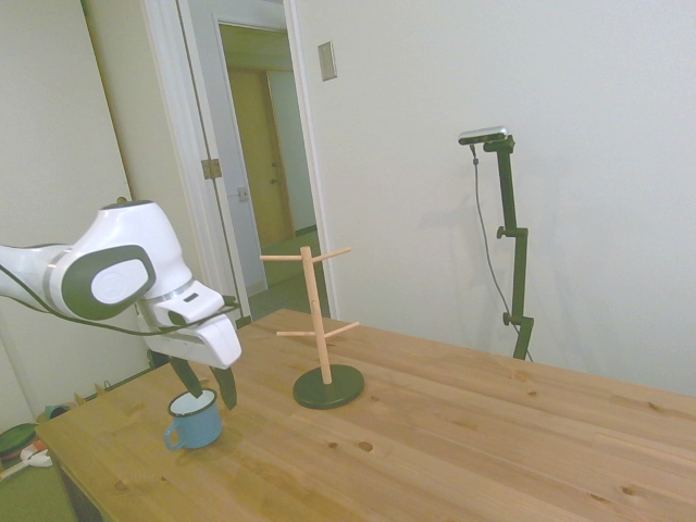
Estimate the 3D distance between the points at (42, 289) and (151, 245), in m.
0.14
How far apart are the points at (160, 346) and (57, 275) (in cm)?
22.7
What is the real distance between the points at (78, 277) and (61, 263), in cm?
3.7
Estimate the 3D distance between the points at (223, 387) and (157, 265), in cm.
21.6
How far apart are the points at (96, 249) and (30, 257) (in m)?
0.11
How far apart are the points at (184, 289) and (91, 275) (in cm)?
13.4
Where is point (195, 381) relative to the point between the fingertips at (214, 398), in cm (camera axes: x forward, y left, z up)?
1.5, 3.8, 2.5
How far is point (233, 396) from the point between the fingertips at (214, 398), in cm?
5.1
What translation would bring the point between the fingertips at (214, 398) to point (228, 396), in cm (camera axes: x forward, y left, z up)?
-3.9, -3.4, 1.6
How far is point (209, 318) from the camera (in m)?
0.61
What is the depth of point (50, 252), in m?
0.56
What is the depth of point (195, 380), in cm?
73.6
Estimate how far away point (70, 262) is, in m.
0.51
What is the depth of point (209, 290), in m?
0.63
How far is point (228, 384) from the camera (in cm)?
67.7
